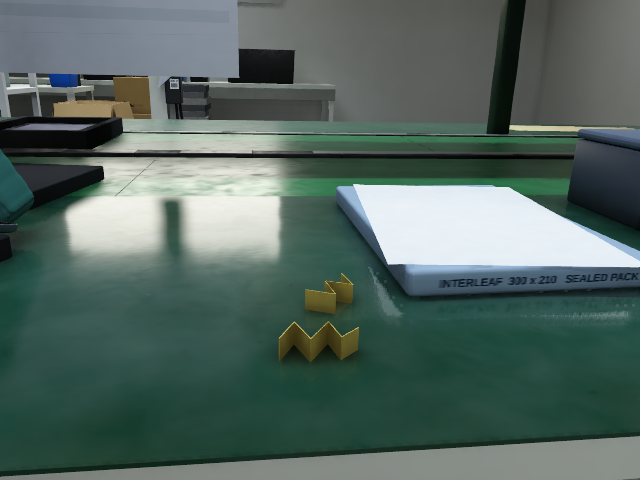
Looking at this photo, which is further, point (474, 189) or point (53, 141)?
point (53, 141)

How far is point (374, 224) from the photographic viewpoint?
0.503 m

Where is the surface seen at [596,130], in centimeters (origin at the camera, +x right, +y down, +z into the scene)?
(35.2, -13.9, 66.7)

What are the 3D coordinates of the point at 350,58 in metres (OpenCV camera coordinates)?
(0.254, -1.511, 4.365)

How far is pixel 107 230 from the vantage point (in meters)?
0.540

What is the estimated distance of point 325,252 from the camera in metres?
0.490

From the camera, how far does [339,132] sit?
1477mm

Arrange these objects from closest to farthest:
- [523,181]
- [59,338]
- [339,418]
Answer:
1. [339,418]
2. [59,338]
3. [523,181]

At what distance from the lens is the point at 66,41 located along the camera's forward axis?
0.765 metres

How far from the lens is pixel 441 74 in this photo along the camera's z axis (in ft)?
14.741

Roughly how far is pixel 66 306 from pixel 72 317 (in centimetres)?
2.0

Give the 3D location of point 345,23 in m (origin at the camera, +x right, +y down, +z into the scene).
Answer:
(0.208, -1.766, 4.277)

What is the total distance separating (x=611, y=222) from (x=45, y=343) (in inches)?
23.49

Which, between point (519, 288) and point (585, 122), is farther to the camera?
point (585, 122)

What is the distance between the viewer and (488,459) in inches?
9.73

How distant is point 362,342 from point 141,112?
134.32 inches

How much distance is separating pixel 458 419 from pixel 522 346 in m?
0.095

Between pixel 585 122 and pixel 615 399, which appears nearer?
pixel 615 399

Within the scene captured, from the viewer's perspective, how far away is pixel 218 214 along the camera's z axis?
610mm

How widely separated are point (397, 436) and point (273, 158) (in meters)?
0.822

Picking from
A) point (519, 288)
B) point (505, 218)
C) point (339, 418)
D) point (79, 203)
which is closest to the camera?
point (339, 418)

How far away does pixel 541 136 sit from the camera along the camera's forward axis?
4.874ft

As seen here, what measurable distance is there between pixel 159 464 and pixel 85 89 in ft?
11.569
